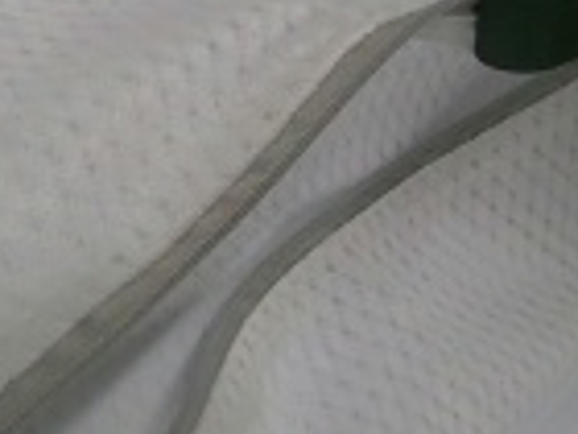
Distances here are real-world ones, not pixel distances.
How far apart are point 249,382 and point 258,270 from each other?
0.084 ft

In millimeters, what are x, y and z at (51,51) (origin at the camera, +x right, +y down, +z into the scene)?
(-50, -35, 188)

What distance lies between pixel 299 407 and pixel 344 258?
0.131 ft

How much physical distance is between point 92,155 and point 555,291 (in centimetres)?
14.5

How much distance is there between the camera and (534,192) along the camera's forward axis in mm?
263

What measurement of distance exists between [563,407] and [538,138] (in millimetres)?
73

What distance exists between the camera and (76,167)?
6.70 inches

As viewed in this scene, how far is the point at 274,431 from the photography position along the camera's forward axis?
7.61 inches

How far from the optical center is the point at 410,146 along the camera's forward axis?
245mm

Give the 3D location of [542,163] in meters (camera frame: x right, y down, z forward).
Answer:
(0.067, -0.014, 0.265)

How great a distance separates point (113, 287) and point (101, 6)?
0.073m

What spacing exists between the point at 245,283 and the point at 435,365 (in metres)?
0.059

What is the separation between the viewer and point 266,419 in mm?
193

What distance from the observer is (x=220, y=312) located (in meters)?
0.194

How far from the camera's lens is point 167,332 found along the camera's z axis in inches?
7.23

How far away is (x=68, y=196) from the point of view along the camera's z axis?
167 millimetres

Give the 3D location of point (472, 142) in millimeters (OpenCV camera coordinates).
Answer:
(47, -19, 256)

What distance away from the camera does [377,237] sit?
23.0cm
